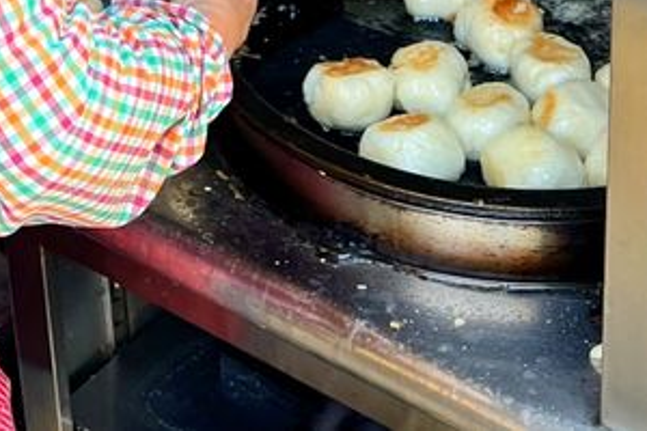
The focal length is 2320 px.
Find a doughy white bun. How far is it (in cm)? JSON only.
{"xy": [415, 145], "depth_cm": 186.3}
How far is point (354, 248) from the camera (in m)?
1.811
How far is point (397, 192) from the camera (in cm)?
177.0
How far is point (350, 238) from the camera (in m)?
1.818
